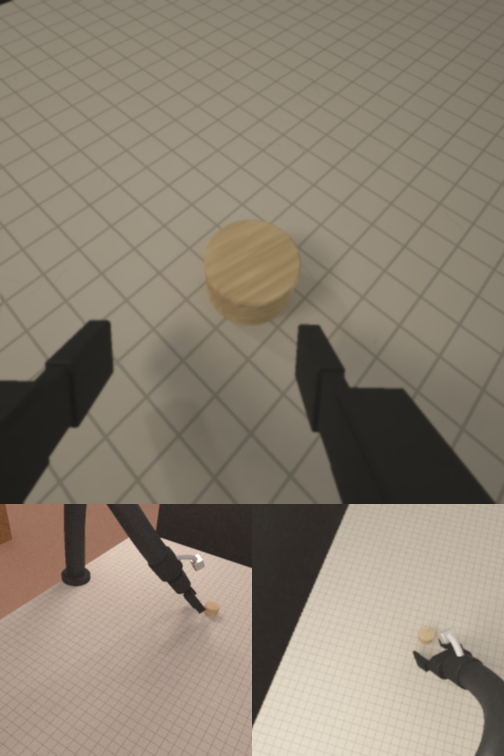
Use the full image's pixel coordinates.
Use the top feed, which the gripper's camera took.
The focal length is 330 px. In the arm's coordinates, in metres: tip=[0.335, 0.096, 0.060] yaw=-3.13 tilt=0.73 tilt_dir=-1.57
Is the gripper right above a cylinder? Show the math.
Cylinder: pixel (251, 271)
Going straight down, the gripper lands at: (208, 363)
Gap right in the picture ≈ 0.016 m
Gap up in the picture ≈ 0.031 m
Picture right, in the arm's axes = (cos(yaw), sin(yaw)) = (cos(-3.13), sin(-3.13)) = (-1.000, -0.012)
Picture up, in the arm's axes = (-sin(yaw), cos(yaw)) = (0.012, -1.000)
Move = gap right × picture right + gap up × picture up = 0.016 × (-1.000, -0.012) + 0.031 × (0.012, -1.000) = (-0.016, -0.031) m
Target = tip + move = (0.335, 0.096) + (-0.016, -0.031) = (0.319, 0.065) m
Length of the move = √((-0.016)² + (-0.031)²) = 0.035 m
Lined up (within 0.02 m)? 0.035 ≥ 0.02, so no
